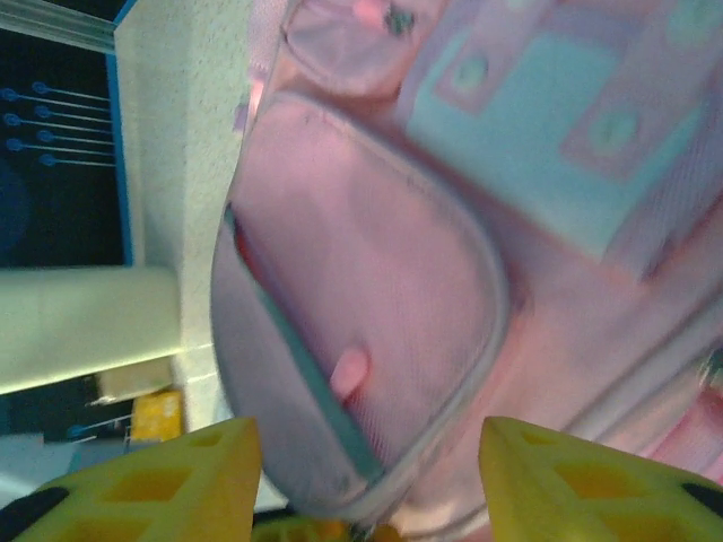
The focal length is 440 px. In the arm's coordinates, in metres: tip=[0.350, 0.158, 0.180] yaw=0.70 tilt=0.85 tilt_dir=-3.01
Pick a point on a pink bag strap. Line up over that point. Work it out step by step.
Pink bag strap: pixel (661, 78)
Spot straight below the gripper: (535, 366)
Offset right in the image ≈ 0.035 m
Offset up in the image ≈ 0.090 m
Image right, in the arm's axes = (cos(yaw), sin(yaw)) = (cos(0.70), sin(0.70)) = (0.765, 0.644)
Image up, in the arm's axes = (-sin(yaw), cos(yaw)) = (-0.644, 0.765)
Move = offset right × image right + offset up × image up = 0.035 × (0.765, 0.644) + 0.090 × (-0.644, 0.765) = (-0.031, 0.091) m
Target = tip + move = (0.350, 0.158) + (-0.031, 0.091) = (0.319, 0.249) m
Distance to move = √((-0.031)² + 0.091²) = 0.096 m
Already lined up (within 0.02 m)? 0.096 ≥ 0.02, so no
